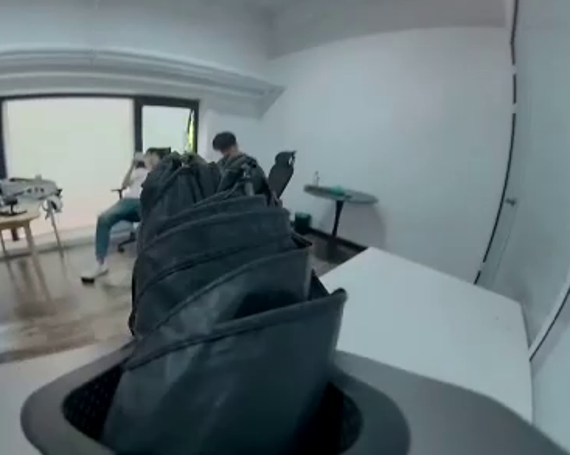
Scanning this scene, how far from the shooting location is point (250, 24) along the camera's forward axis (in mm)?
2905

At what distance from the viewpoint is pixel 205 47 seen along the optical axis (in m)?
2.545

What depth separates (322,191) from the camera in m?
2.537

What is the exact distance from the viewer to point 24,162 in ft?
5.257

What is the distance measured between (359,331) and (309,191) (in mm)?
2181

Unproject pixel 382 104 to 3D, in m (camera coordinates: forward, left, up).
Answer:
(2.532, -1.156, 1.357)

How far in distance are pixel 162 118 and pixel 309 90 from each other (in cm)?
211.2

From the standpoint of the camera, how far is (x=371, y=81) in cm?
253.9

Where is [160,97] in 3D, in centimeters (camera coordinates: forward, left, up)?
(265.0, 159.7, 182.2)

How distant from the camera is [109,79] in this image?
186.2 centimetres

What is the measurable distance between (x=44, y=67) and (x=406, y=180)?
12.892 feet

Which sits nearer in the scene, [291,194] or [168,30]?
[168,30]

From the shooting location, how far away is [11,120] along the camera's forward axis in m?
1.352

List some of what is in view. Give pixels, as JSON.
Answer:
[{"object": "umbrella", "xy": [221, 300]}]

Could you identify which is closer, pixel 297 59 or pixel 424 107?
pixel 424 107

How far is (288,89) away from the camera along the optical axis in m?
3.295

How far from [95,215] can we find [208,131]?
204.8 cm

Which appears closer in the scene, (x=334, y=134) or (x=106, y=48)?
(x=106, y=48)
